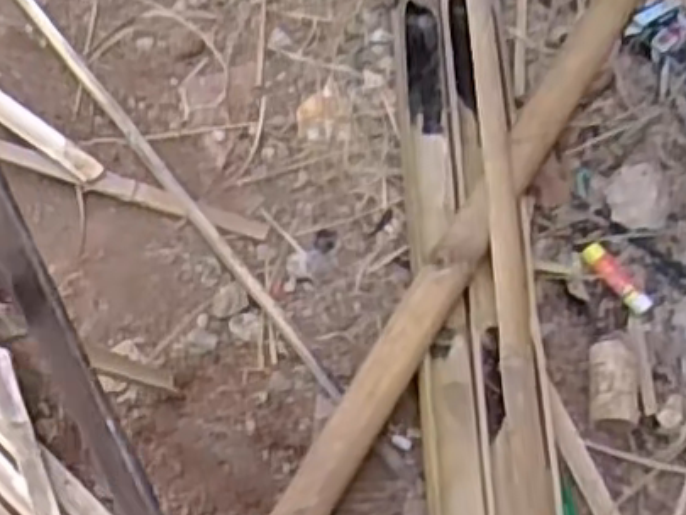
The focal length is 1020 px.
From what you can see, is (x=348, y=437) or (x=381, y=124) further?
(x=381, y=124)

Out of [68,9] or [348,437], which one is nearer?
[348,437]

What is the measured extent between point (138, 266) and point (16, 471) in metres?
0.236

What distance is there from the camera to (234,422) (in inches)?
31.97

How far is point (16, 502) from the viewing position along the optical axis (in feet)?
2.270

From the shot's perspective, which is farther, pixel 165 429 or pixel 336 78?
pixel 336 78

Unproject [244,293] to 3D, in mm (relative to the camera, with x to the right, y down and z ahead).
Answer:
(-86, 32, 878)

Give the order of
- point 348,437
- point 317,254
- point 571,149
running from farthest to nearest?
point 571,149 → point 317,254 → point 348,437

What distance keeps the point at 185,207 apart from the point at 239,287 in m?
0.090

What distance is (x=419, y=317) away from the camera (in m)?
0.800

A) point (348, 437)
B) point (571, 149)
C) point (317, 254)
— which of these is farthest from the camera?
point (571, 149)

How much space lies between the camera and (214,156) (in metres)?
0.963

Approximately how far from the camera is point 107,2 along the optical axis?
106.7cm

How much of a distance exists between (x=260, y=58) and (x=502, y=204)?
1.023ft

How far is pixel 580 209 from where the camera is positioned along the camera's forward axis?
0.987 metres

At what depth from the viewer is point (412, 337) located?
2.595ft

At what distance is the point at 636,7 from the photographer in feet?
3.503

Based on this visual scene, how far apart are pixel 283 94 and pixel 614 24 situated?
0.320 m

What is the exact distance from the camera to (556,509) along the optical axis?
775 millimetres

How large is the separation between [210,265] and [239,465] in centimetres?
19.3

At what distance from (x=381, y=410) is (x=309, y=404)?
0.089 m

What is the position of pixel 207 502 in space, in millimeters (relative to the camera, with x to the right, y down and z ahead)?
(-102, 185, 749)

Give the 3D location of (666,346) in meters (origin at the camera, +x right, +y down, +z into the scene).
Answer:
(0.275, 0.079, 0.916)
